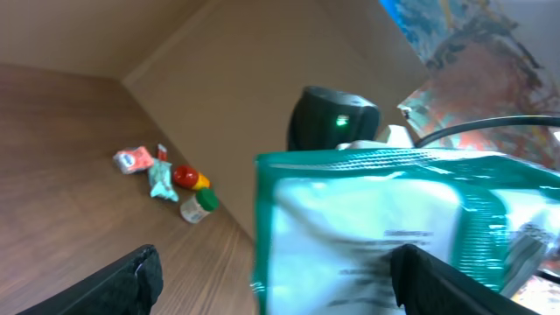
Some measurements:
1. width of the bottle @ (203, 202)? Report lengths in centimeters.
6 centimetres
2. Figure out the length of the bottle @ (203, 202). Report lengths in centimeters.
10 centimetres
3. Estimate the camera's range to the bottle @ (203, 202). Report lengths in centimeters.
76 centimetres
